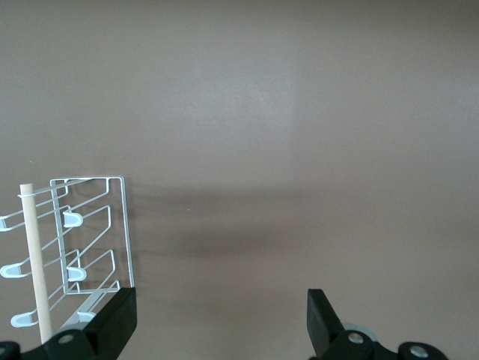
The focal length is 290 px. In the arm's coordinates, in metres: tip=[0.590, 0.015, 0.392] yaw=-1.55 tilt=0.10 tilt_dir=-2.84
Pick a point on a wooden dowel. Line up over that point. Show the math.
Wooden dowel: pixel (28, 206)
Where the gripper would land: (230, 179)
Gap right in the picture ≈ -0.261 m
Gap up in the picture ≈ 0.000 m
Picture right, in the arm's axes = (cos(yaw), sin(yaw)) = (cos(-1.55), sin(-1.55)) = (0.021, -1.000)
Picture up, in the arm's axes = (-sin(yaw), cos(yaw)) = (1.000, 0.021)
Move = gap right × picture right + gap up × picture up = -0.261 × (0.021, -1.000) + 0.000 × (1.000, 0.021) = (-0.005, 0.261) m
New position = tip + move = (0.590, 0.015) + (-0.005, 0.261) = (0.585, 0.276) m
Length of the move = √((-0.005)² + 0.261²) = 0.261 m
Lined up before the move (within 0.02 m)? 0.261 ≥ 0.02, so no
